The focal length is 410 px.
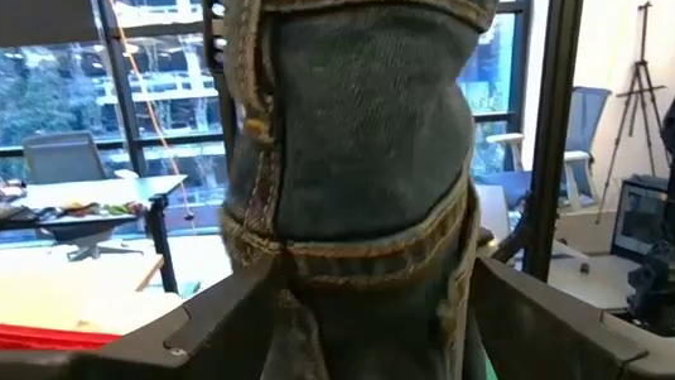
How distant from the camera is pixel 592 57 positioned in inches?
114.72

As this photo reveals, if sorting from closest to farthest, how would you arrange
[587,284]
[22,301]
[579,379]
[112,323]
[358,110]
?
[579,379] → [358,110] → [112,323] → [22,301] → [587,284]

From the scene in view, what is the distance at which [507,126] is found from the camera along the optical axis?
3.460 metres

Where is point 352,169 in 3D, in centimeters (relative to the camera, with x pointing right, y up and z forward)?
(0.4, 0.5, 10.4)

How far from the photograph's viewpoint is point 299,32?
0.332 ft

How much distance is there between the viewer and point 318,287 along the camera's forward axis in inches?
4.20

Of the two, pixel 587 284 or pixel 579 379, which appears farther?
pixel 587 284

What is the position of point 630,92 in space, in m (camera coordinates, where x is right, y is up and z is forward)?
(2.047, 0.678, 2.912)

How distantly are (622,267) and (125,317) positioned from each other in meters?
2.965

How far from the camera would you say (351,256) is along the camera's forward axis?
0.338 ft

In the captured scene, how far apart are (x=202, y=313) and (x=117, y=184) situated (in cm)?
264.4

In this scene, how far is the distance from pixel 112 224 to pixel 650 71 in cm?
351.0

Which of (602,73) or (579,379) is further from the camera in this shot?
(602,73)

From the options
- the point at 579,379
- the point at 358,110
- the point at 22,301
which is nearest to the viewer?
the point at 579,379

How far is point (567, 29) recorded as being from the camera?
66.2 cm

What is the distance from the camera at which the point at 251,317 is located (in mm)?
83

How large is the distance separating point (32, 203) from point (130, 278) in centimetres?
148.4

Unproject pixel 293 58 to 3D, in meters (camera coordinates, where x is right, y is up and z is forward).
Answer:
(-0.011, 0.033, 0.103)

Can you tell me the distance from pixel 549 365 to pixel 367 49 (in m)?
0.076

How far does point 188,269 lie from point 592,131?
8.994 feet

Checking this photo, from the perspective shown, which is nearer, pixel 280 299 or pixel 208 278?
pixel 280 299

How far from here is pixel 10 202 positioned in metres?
2.084

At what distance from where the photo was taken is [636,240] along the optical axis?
8.773ft
